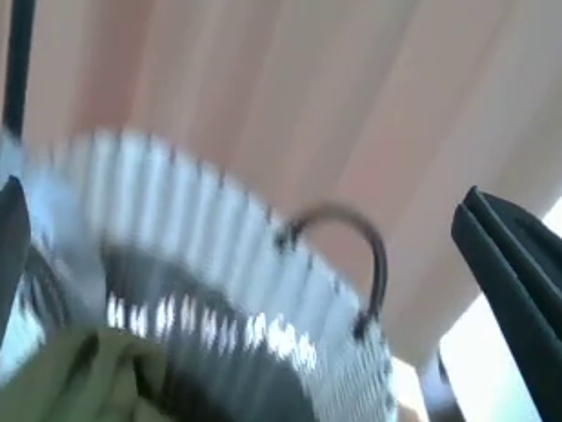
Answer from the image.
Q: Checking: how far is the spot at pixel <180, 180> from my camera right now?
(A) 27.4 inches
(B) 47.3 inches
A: A
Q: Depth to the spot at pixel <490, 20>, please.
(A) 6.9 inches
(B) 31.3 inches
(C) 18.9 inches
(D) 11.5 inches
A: B
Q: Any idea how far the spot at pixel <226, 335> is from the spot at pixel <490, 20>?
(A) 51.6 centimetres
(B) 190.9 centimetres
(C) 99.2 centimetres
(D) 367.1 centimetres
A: A
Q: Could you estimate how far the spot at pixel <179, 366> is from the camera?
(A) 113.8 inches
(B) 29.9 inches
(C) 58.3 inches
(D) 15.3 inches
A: B
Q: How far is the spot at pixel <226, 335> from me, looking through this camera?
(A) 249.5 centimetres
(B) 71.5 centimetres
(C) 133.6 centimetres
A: B
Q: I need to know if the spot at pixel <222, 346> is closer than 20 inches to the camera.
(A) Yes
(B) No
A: B
